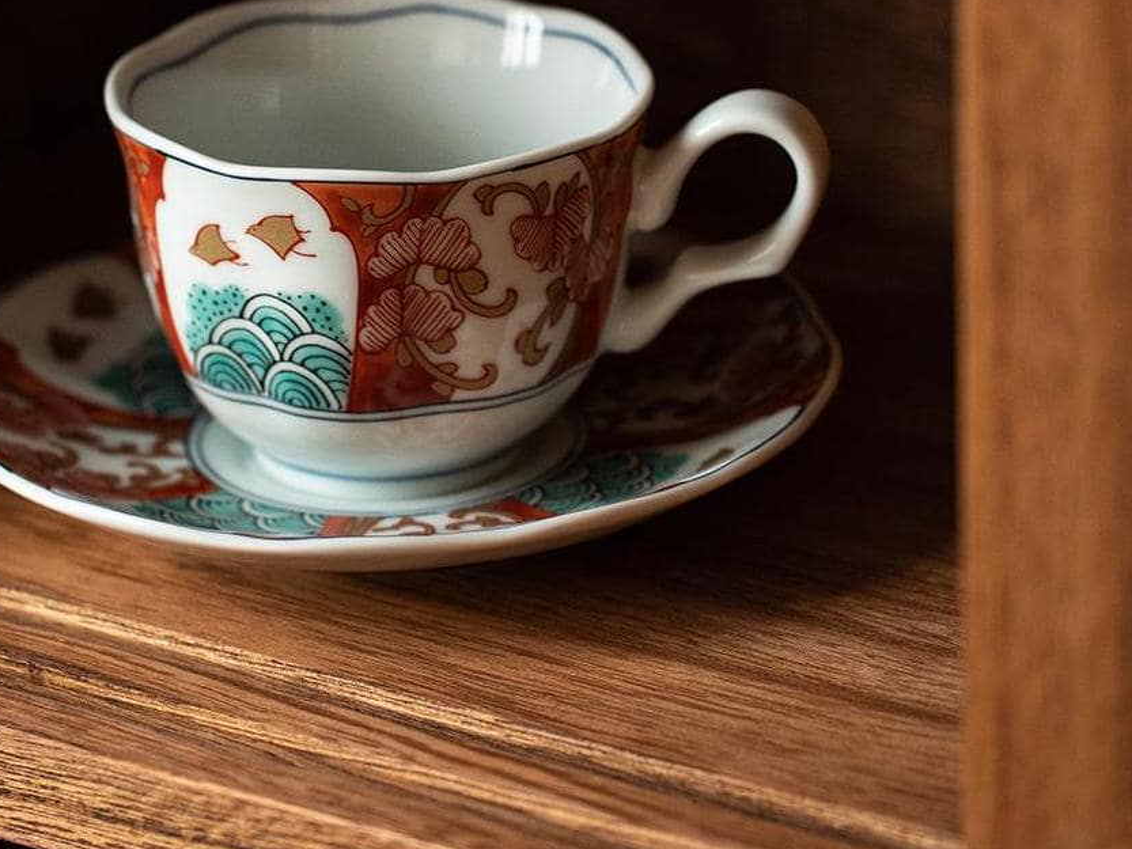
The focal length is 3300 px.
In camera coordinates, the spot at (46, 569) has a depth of 51 cm.
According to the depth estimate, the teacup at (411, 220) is 49 cm from the camera.
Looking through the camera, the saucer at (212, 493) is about 53 cm away.
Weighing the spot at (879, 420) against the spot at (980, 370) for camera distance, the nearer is the spot at (980, 370).
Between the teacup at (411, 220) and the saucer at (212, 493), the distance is 6 cm.
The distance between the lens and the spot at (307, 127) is 57 cm.
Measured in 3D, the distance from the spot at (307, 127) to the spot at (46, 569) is 10 cm.
